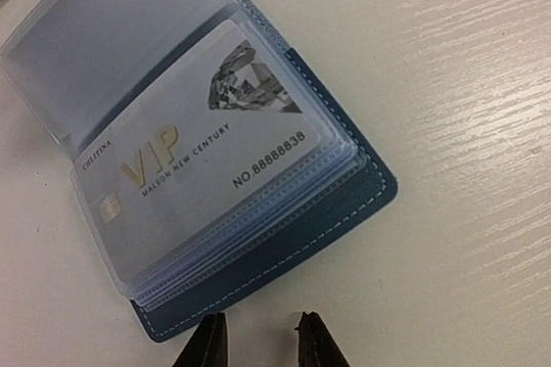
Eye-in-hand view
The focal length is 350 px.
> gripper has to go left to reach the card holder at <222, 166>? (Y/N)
Y
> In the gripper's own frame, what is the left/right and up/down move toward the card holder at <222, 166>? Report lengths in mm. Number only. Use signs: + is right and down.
(-11, -39)
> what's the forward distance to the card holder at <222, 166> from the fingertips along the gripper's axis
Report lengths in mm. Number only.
30
